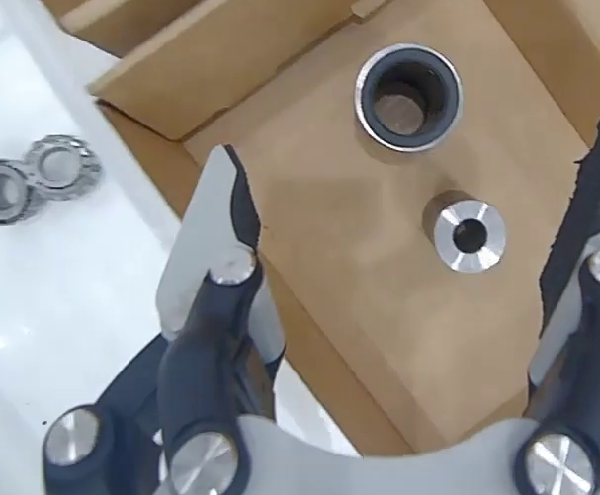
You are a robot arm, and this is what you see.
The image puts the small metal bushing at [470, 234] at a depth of 242 millimetres.
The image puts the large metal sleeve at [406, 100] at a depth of 271 millimetres.
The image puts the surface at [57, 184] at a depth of 293 millimetres.
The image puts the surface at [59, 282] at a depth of 328 millimetres.
